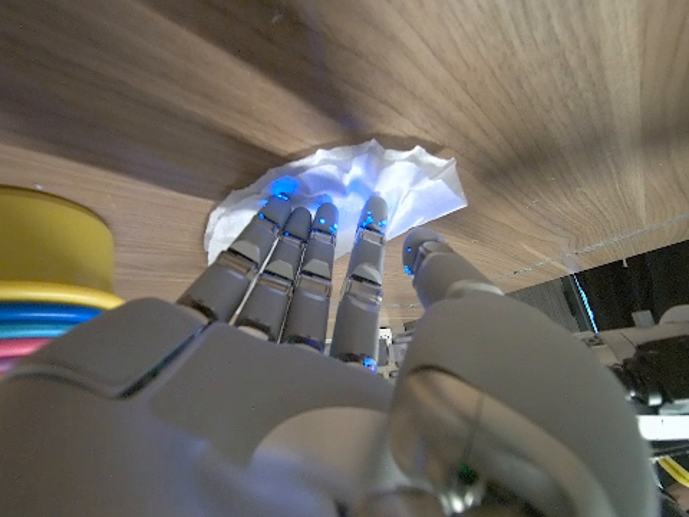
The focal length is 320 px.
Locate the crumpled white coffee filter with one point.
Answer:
(404,181)

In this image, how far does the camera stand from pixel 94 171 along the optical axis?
0.392 ft

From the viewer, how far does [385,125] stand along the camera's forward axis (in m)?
0.132

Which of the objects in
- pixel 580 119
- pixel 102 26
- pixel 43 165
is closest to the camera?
pixel 102 26

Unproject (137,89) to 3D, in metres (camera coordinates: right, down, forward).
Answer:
(-0.064, -0.048, 0.098)

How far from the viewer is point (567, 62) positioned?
0.417ft

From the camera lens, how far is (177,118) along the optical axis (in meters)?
0.109

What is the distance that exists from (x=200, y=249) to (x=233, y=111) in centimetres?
9.9

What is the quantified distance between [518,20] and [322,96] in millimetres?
65

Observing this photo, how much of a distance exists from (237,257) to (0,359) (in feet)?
0.315

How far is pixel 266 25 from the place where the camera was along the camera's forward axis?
9.0 centimetres

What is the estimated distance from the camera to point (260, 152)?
0.130m

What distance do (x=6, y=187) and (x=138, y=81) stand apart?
0.077 m

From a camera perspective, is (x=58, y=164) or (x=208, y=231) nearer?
(x=58, y=164)

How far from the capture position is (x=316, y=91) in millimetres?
112

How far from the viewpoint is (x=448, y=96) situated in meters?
0.127

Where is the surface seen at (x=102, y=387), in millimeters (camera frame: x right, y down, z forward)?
(-39, 19, 50)
